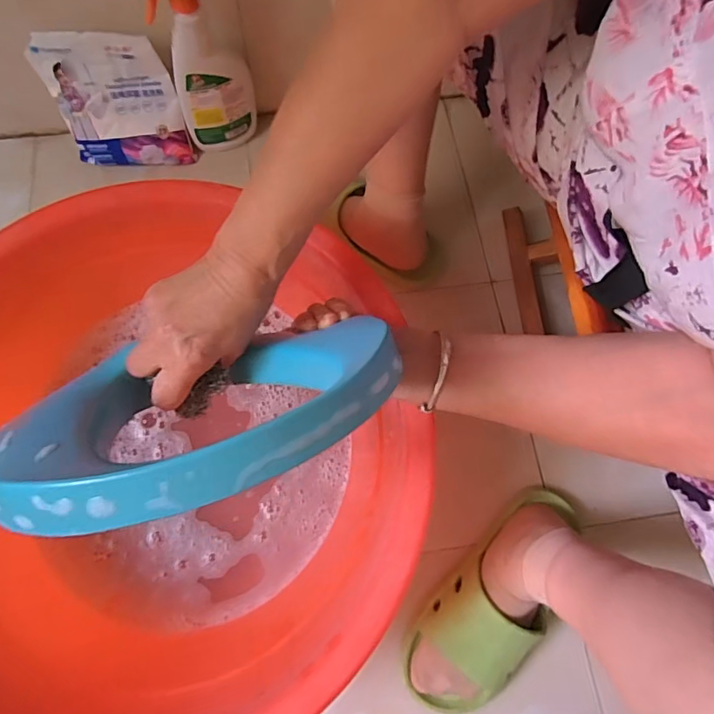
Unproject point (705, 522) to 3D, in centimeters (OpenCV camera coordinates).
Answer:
(18.9, 8.6, 29.5)

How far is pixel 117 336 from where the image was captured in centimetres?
56.2

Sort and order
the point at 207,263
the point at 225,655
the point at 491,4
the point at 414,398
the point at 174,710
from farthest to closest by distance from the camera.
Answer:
1. the point at 225,655
2. the point at 174,710
3. the point at 414,398
4. the point at 207,263
5. the point at 491,4

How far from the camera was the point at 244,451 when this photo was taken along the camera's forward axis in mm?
206

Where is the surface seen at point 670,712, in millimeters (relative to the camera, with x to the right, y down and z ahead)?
(155, 172, 282)

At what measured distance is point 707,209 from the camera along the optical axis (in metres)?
0.226

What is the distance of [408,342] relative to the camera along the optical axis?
360 mm

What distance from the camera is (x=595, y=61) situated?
0.258 m

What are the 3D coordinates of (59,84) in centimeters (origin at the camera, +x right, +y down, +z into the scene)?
(-36.2, -33.4, 53.9)

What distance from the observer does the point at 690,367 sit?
0.966 ft

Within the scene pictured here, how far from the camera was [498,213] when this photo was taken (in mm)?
665

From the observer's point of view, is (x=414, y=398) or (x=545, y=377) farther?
(x=414, y=398)

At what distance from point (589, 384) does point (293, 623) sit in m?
0.320

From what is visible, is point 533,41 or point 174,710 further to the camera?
point 174,710

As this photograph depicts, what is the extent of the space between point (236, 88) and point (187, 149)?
114 millimetres

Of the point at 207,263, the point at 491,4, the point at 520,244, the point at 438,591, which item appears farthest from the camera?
the point at 520,244

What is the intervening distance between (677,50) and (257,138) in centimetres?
57.6

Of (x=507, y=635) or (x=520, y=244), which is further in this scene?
(x=520, y=244)

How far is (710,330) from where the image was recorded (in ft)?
0.838

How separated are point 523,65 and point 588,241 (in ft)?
0.467

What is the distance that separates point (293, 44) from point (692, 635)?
66.1cm

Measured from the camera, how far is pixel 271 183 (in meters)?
0.294

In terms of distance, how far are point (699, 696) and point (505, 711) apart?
368mm
